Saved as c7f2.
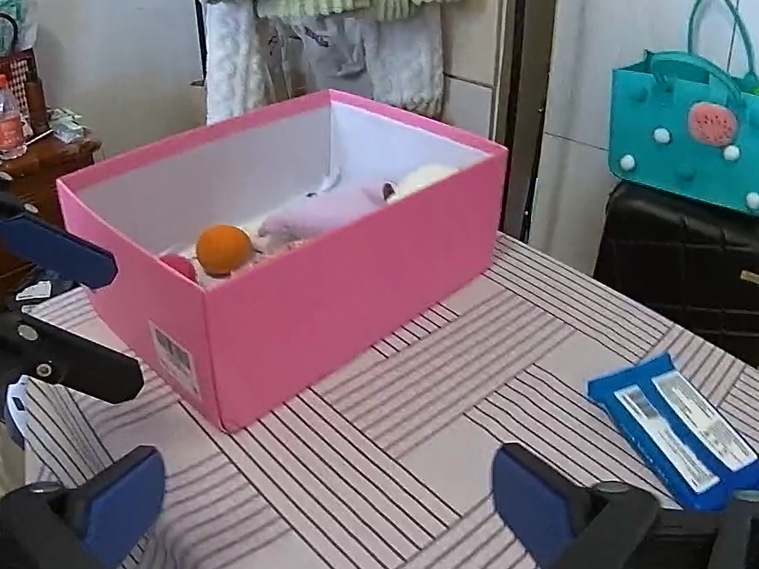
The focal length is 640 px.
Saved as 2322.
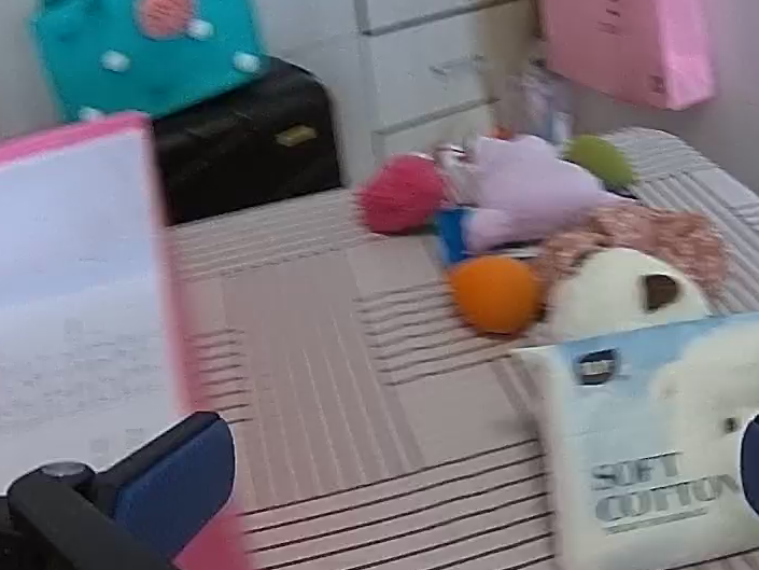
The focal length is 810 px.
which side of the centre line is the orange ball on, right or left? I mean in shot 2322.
Right.
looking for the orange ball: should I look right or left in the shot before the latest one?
Left.
